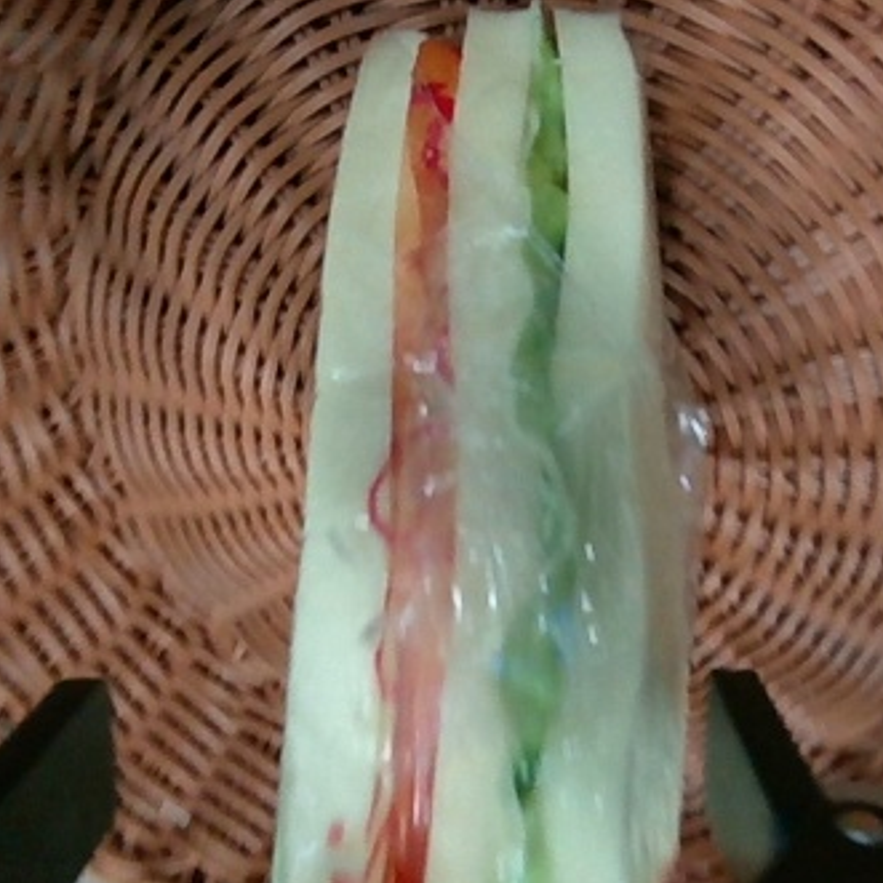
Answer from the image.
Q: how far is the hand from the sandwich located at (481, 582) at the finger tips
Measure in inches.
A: 1.4 inches
